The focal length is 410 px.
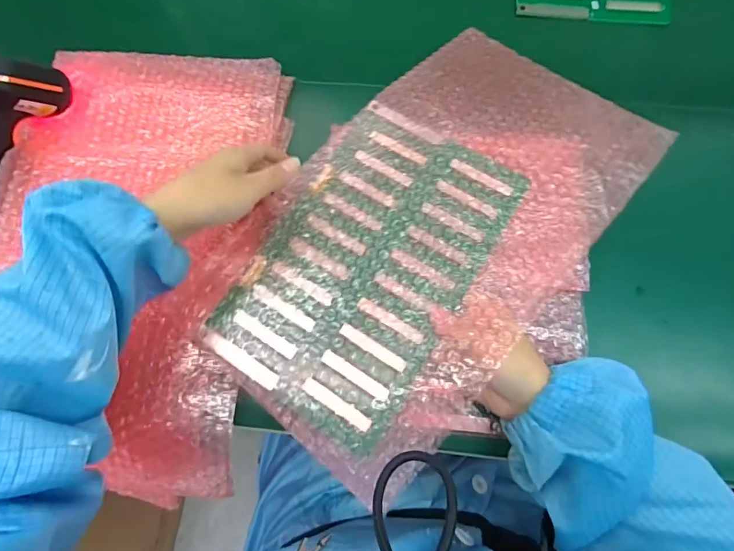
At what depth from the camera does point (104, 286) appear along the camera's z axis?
0.835 feet

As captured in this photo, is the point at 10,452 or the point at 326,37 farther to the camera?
the point at 326,37

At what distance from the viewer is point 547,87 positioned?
1.414 ft

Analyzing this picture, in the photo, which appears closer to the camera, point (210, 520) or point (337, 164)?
point (337, 164)

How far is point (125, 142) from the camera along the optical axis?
0.400 meters

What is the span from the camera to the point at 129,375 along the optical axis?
1.120 ft

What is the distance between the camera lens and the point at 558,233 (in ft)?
1.147

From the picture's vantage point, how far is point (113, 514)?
2.821 ft

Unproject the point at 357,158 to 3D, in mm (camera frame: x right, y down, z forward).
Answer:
(-9, -108, 382)

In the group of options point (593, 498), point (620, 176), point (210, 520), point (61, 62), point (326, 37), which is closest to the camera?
point (593, 498)

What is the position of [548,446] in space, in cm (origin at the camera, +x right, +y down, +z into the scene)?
(12.0, 11.2, 27.6)

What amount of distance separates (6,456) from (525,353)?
32.6cm

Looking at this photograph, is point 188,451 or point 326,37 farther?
point 326,37

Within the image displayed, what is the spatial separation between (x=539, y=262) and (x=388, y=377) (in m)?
0.152

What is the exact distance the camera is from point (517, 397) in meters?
0.305

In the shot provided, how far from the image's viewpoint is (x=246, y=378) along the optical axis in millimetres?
332

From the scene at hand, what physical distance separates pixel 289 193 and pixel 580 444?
0.973 feet

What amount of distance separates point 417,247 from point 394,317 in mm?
65

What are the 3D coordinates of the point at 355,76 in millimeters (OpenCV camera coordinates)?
(-15, -265, 545)

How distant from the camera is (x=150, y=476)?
13.84 inches

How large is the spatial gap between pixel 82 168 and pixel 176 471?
294mm

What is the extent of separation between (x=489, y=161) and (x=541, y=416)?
221 millimetres

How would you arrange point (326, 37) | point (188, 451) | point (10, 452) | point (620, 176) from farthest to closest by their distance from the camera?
point (326, 37) → point (620, 176) → point (188, 451) → point (10, 452)
